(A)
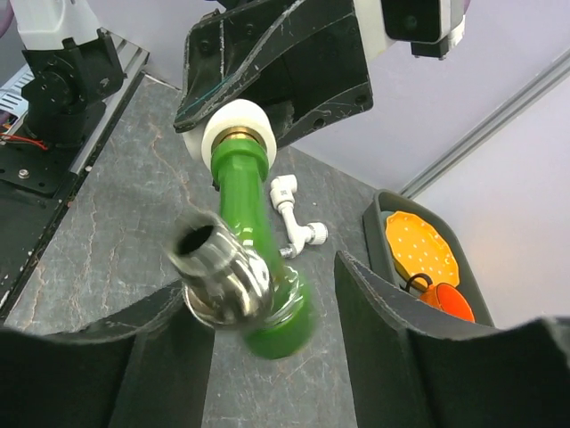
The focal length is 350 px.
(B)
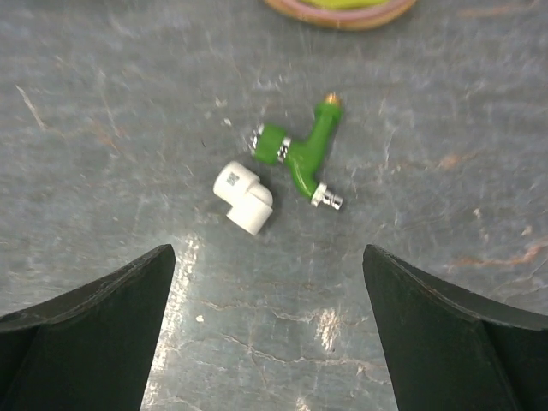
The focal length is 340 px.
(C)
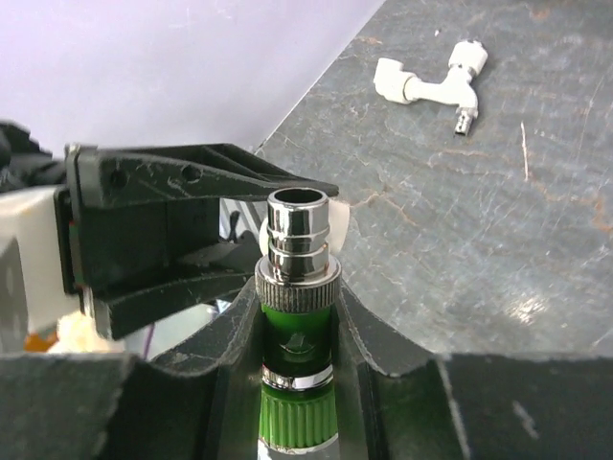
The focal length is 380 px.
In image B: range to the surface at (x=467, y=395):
7.4cm
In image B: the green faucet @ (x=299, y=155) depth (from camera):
31.8cm
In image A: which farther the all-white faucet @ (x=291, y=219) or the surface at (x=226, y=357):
the all-white faucet @ (x=291, y=219)
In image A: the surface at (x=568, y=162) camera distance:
64.7cm
